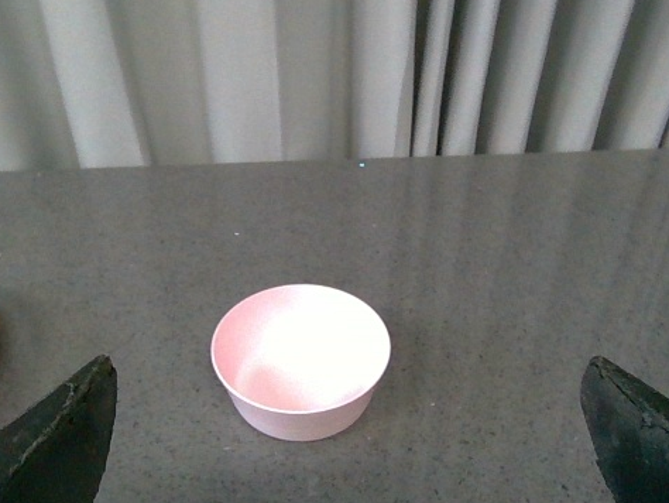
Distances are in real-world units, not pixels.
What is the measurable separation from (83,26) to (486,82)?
0.48m

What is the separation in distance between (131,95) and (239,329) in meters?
0.40

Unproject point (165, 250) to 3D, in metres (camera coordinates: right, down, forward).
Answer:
(-0.170, -0.001, 0.557)

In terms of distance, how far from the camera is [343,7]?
644 millimetres

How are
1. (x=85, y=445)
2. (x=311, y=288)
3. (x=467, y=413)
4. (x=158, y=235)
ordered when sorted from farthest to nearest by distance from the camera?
1. (x=158, y=235)
2. (x=311, y=288)
3. (x=467, y=413)
4. (x=85, y=445)

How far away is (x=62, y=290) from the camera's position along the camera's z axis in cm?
49.9

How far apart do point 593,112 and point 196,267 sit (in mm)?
528

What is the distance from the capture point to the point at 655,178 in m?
0.72

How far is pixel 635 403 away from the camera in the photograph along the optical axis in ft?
0.29

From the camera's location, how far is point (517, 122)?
2.373 ft

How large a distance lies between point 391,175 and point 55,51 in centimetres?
42.6

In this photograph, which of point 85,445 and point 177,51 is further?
point 177,51

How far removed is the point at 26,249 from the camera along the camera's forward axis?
21.78 inches

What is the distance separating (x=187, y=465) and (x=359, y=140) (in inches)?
19.37

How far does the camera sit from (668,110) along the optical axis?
2.414 feet

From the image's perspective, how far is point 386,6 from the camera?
0.62m

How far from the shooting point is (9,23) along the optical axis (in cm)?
63.4

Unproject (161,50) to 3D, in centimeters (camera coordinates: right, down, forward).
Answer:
(-20.9, -24.3, 66.3)

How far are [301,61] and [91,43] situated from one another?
24.3 centimetres

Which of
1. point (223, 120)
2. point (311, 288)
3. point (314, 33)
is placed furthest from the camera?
point (223, 120)

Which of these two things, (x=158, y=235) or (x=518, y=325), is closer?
(x=518, y=325)

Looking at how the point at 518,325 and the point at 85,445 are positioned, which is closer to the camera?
the point at 85,445

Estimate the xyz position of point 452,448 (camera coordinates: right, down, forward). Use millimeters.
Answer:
(76, 128, 372)
